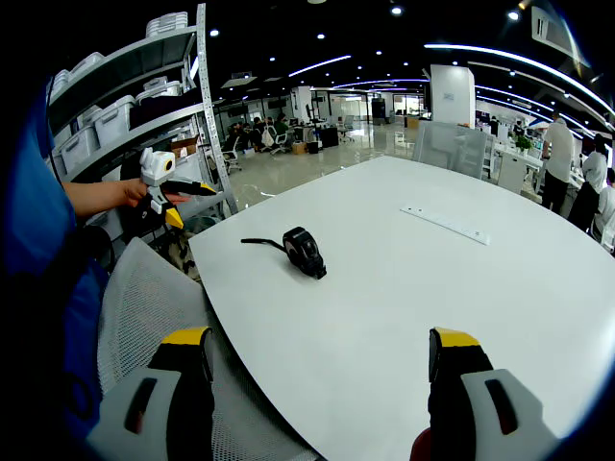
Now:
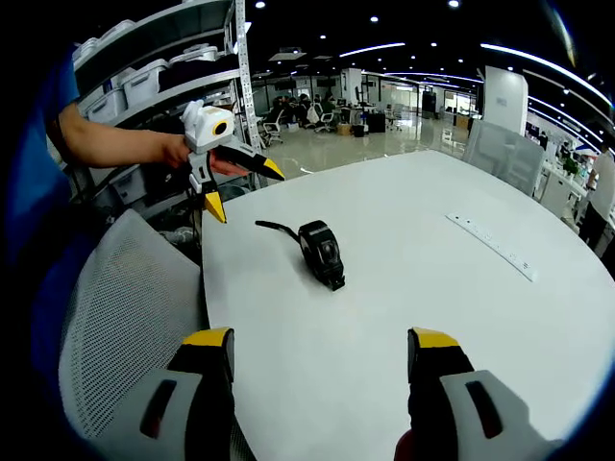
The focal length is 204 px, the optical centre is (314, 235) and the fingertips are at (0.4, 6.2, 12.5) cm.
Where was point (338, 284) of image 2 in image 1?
[322, 273]
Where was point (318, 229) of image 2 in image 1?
[299, 232]
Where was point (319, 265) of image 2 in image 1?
[304, 260]
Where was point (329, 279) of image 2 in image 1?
[314, 271]
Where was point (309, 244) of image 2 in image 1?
[294, 245]
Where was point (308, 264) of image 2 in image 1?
[294, 263]
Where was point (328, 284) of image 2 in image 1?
[314, 275]
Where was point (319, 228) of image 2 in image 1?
[299, 232]
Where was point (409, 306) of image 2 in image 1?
[386, 288]
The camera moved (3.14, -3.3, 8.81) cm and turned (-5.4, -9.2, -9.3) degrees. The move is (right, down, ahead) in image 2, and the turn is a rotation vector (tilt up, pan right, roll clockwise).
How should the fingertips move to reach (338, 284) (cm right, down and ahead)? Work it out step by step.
Match in image 1: (322, 273)
Lens distortion: small
With the camera's turn undone = (322, 273) rotated by (5.4, 9.2, 9.3) degrees = (350, 257)
Parallax in y = 257 - 284 = -27 px
Pixels from centre = 257 - 235 = 22 px
Depth = (focal length * move down - pixels from centre * move ahead) / parallax = (204 * (-3.3) - 22 * 8.81) / (-27) = (-673.2 - 193.82) / (-27) = -867.02 / (-27) = 32.1 cm
Right of the camera: about 3.9 cm
Down from the camera: about 7.9 cm
Offset = (right, down, depth) - fingertips = (3.9, 7.9, 32.1) - (0.4, 6.2, 12.5) = (3.5, 1.7, 19.6) cm
Between the fingers? no
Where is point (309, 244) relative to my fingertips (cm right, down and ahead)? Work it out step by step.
Match in image 1: (294, 245)
Lens distortion: small
With the camera's turn undone = (294, 245) rotated by (5.4, 9.2, 9.3) degrees = (327, 225)
Parallax in y = 225 - 244 = -19 px
Pixels from centre = 225 - 235 = -10 px
Depth = (focal length * move down - pixels from centre * move ahead) / parallax = (204 * (-3.3) - (-10) * 8.81) / (-19) = (-673.2 - (-88.1)) / (-19) = -585.1 / (-19) = 30.8 cm
Right of the camera = (x - centre x) * depth / focal length = (309 - 314) * 30.8 / 204 = -0.8 cm
Down from the camera = (y - centre y) * depth / focal length = (244 - 235) * 30.8 / 204 = 1.4 cm
Offset = (right, down, depth) - fingertips = (-0.8, 1.4, 30.8) - (0.4, 6.2, 12.5) = (-1.2, -4.8, 18.3) cm
Between the fingers? no
